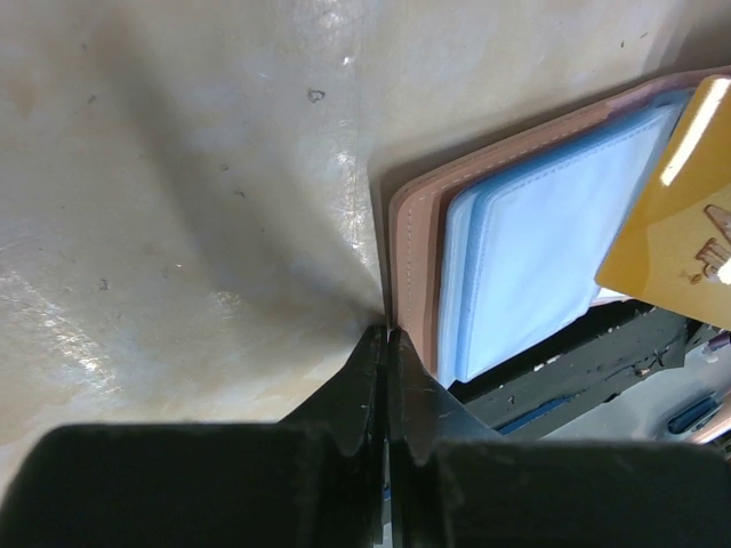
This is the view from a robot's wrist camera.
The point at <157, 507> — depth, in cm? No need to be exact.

around 3 centimetres

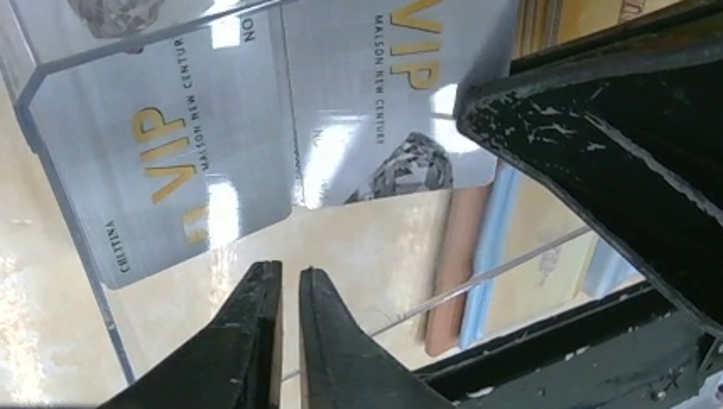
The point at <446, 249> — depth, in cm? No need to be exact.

around 28 centimetres

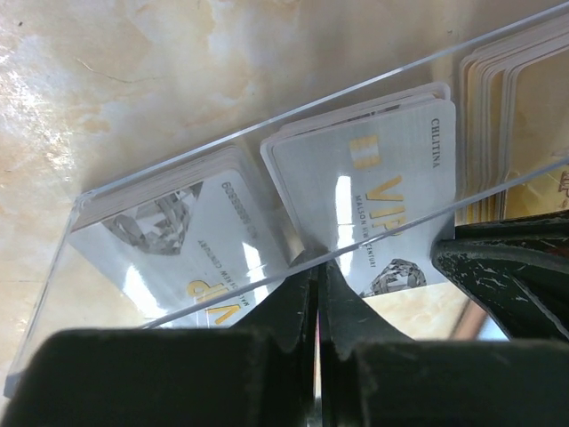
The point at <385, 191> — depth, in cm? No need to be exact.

around 13 centimetres

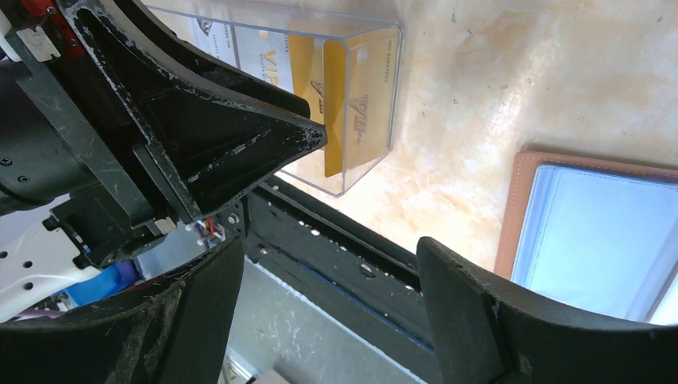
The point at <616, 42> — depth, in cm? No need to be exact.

around 15 centimetres

